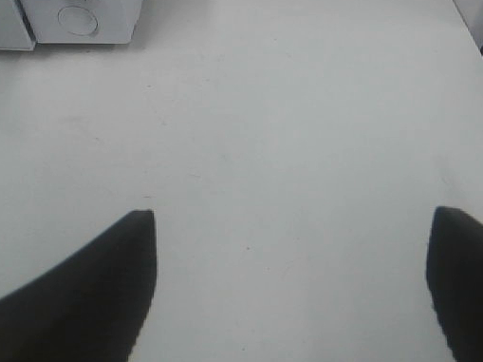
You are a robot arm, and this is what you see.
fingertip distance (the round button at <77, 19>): 43.7 cm
